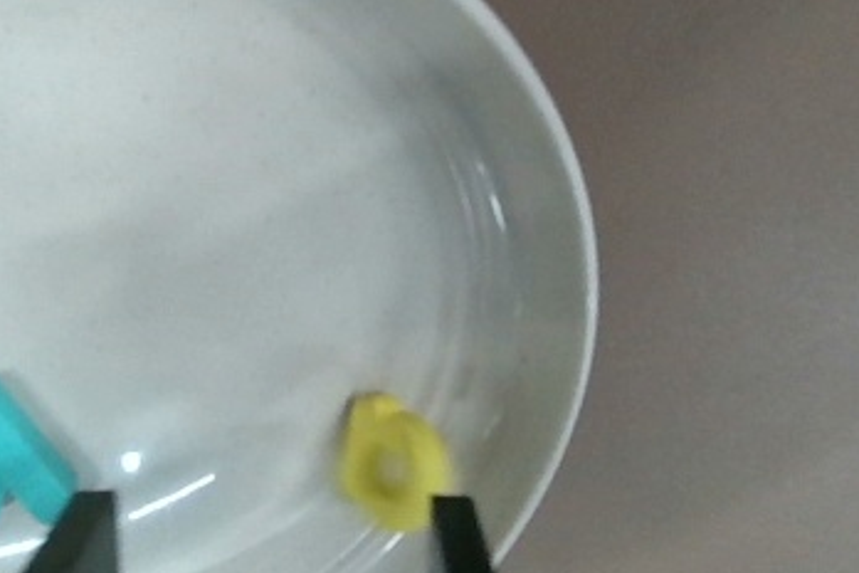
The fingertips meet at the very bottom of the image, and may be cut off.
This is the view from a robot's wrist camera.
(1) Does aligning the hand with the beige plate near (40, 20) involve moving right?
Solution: No.
